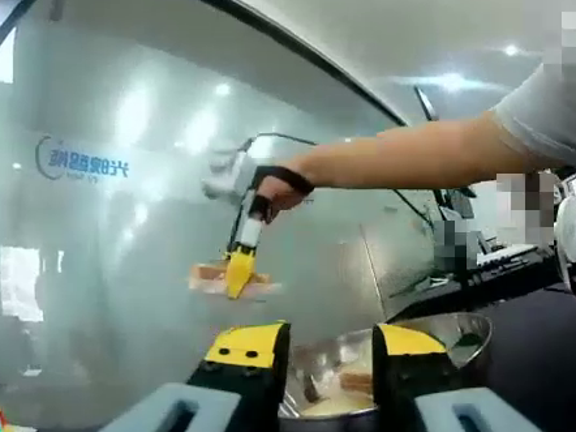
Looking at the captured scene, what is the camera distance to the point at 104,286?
1.441ft

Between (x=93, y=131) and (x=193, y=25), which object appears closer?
(x=93, y=131)

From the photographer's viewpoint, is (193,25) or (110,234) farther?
(193,25)

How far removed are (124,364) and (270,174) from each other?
0.447m

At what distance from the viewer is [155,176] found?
608 millimetres

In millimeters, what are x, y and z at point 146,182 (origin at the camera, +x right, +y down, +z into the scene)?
(-335, -77, 585)

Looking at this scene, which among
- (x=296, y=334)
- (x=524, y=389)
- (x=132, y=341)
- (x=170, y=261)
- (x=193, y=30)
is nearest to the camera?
(x=524, y=389)

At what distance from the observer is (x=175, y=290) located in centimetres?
54.3

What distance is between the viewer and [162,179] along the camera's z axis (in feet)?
2.027

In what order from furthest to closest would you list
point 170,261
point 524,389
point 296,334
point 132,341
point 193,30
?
point 193,30
point 296,334
point 170,261
point 132,341
point 524,389

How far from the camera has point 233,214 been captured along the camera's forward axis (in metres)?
0.734

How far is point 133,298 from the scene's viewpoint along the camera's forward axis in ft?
1.552

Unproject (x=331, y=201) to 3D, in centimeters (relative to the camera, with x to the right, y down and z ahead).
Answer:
(17.3, -5.8, 109.1)

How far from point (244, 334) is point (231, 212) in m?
0.656

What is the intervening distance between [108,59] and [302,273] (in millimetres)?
891

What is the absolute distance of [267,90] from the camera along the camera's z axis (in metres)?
1.075

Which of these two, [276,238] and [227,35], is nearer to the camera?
[276,238]

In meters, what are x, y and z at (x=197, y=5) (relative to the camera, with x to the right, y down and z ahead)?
(-0.460, -0.963, 0.961)

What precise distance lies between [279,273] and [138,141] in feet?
1.702

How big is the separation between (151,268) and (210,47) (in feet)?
2.843

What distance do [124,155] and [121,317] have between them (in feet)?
1.181

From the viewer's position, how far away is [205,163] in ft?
2.393

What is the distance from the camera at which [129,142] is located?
1.909ft
